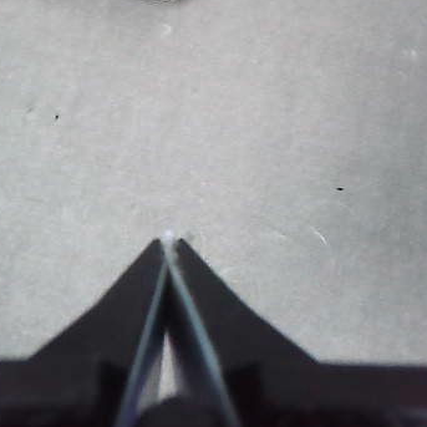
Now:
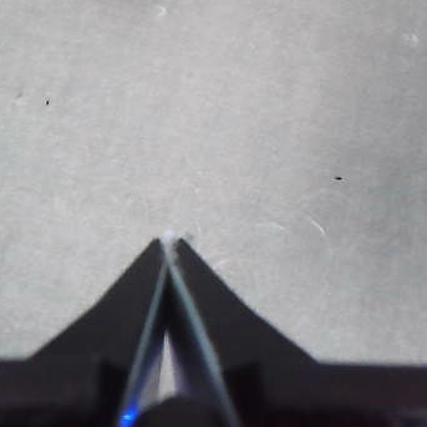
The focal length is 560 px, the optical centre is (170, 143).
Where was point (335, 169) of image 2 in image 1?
[336, 180]
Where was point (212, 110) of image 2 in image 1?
[215, 123]
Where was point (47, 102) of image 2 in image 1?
[57, 116]
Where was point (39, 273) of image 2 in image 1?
[47, 281]
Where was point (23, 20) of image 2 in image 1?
[34, 39]
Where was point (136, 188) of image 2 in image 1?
[141, 199]
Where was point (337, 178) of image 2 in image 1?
[339, 189]
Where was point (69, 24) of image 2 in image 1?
[78, 42]
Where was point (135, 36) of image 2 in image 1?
[141, 53]
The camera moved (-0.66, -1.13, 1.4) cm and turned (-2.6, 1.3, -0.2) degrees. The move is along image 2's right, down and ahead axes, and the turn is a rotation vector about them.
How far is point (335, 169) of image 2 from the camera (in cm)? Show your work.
In image 1: (336, 180)
Lens distortion: small
Without the rotation = (336, 180) rotated by (2.6, -1.3, 0.2) degrees = (322, 155)
Shift in y = 155 - 169 = -14 px
Pixels from centre = 155 - 143 = 12 px
Depth = (focal length × move down - pixels from centre × move ahead) / shift = (560 × (-1.13) - 12 × 1.4) / (-14) = (-632.8 - 16.8) / (-14) = -649.6 / (-14) = 46.4 cm
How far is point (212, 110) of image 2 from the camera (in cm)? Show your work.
In image 1: (215, 123)
Lens distortion: small
Without the rotation = (215, 123) rotated by (2.6, -1.3, 0.2) degrees = (202, 98)
Shift in y = 98 - 110 = -12 px
Pixels from centre = 98 - 143 = -45 px
Depth = (focal length × move down - pixels from centre × move ahead) / shift = (560 × (-1.13) - (-45) × 1.4) / (-12) = (-632.8 - (-63)) / (-12) = -569.8 / (-12) = 47.5 cm
